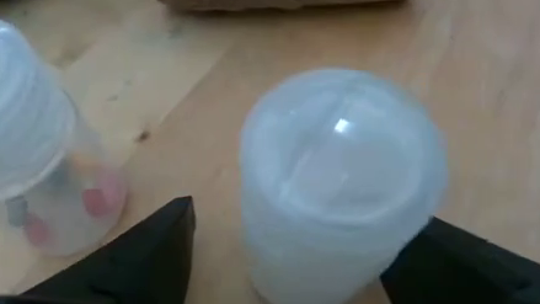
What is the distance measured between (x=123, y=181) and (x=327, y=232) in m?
0.080

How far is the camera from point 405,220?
6.5cm

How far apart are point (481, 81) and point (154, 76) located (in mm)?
123

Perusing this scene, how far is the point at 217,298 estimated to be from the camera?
0.110m

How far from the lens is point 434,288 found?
7.8cm

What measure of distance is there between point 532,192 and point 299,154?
0.335 feet

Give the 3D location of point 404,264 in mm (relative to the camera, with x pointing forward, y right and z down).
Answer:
(89, 29, 24)

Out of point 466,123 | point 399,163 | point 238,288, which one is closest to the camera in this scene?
point 399,163

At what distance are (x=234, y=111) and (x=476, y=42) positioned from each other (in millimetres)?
103

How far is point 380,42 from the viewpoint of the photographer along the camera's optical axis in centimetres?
16.2

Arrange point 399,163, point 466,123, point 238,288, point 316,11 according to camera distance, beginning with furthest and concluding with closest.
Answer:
point 316,11, point 466,123, point 238,288, point 399,163

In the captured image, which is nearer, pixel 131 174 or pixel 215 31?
pixel 131 174

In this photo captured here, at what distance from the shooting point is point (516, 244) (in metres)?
0.123

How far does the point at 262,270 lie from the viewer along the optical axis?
91mm

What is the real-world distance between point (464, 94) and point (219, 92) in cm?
9.0

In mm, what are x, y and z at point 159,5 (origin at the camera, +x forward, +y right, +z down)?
(166, -48, -63)

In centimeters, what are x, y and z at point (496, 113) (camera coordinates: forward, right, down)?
(14.7, 8.1, -1.4)

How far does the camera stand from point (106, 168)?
11.4 cm

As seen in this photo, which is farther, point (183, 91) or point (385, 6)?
point (385, 6)

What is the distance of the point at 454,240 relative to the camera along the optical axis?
0.256 ft

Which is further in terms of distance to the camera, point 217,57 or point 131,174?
point 217,57

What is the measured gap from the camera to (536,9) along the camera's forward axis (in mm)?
175
